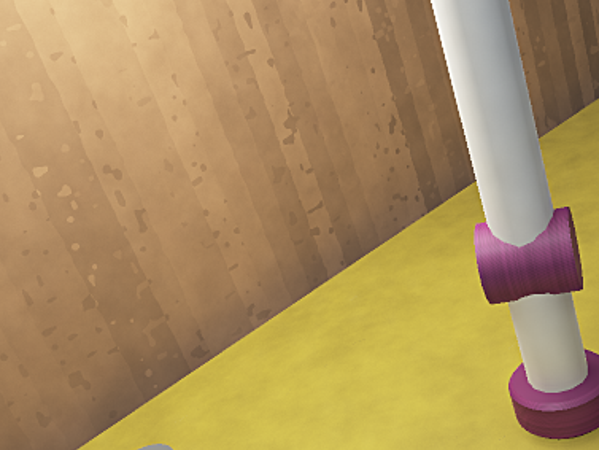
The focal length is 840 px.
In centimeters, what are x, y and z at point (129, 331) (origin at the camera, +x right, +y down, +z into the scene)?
(-18.3, 11.6, 92.9)

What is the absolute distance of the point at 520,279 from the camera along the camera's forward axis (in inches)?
22.70

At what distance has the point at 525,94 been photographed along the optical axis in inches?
21.61

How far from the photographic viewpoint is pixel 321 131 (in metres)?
1.044

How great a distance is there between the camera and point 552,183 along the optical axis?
104.9 cm

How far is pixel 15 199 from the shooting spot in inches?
33.32

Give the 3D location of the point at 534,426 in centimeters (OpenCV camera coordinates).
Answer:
(18.0, 15.4, 62.6)

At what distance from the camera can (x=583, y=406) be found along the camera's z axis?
0.603m

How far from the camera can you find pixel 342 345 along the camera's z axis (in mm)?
862

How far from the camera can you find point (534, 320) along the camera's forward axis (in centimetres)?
59.7

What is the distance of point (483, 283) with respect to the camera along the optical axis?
58.6 centimetres
